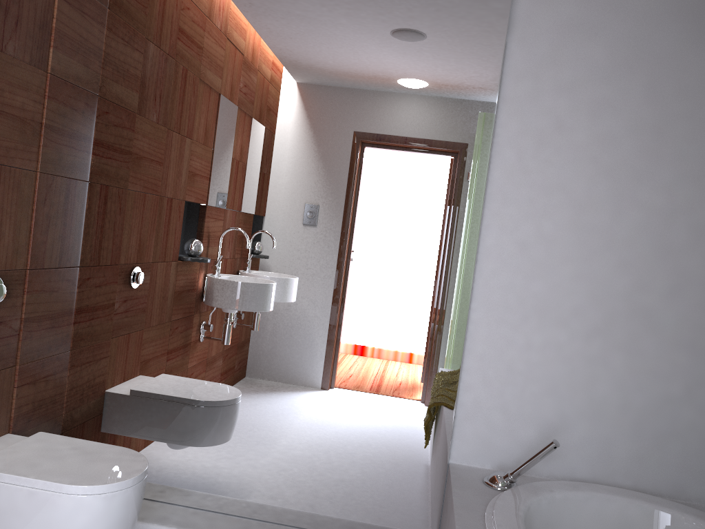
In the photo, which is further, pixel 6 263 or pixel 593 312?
pixel 593 312

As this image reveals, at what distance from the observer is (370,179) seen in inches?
84.0

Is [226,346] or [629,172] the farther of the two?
[226,346]

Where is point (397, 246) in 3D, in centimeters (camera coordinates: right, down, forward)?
(16, -6, 213)

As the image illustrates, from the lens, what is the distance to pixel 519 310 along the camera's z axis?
2.11 meters

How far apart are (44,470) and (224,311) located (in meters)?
0.76

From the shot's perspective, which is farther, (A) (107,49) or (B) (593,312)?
(A) (107,49)

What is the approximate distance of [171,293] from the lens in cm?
224

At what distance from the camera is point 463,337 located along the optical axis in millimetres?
2108

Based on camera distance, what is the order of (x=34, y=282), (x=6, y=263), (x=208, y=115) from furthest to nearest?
(x=208, y=115) > (x=34, y=282) > (x=6, y=263)

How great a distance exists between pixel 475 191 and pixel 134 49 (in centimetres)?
133

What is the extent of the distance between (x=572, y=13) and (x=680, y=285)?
98 centimetres

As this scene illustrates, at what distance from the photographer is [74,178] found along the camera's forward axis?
2167 millimetres

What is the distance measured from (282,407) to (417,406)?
0.48 meters

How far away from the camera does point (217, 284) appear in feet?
7.26

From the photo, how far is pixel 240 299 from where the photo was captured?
2.20 m

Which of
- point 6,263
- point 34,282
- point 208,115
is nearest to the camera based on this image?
point 6,263

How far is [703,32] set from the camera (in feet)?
6.59

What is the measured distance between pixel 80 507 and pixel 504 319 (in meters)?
1.42

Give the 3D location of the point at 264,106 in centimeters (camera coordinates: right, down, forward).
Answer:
(-32, -56, 217)

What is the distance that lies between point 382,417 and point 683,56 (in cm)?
158

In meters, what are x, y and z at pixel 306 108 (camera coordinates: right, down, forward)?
(-0.16, -0.55, 2.15)

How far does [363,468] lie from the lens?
216 cm
